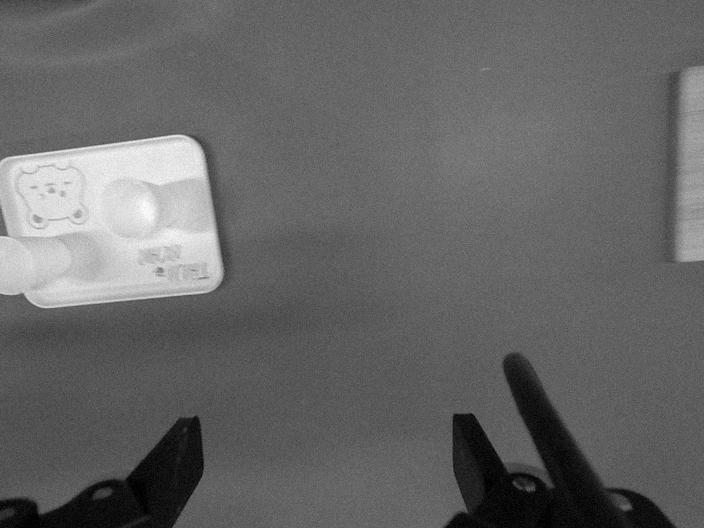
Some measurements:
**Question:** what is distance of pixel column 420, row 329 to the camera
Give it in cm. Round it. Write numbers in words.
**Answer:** sixty centimetres

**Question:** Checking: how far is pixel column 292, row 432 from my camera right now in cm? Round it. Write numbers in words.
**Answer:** sixty-four centimetres

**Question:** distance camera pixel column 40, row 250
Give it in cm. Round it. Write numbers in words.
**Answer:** fifty-three centimetres

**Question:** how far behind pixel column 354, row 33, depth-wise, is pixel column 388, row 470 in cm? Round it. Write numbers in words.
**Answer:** ten centimetres

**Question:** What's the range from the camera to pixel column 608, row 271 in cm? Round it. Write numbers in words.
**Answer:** fifty-six centimetres

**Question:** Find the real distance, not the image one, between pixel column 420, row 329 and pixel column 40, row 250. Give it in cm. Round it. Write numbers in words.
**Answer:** fifty centimetres

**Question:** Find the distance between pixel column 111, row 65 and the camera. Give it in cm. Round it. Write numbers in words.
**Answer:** fifty-eight centimetres

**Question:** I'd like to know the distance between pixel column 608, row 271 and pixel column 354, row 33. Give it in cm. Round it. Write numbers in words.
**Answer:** forty-six centimetres

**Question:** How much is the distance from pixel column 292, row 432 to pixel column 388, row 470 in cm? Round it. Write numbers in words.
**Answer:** sixteen centimetres

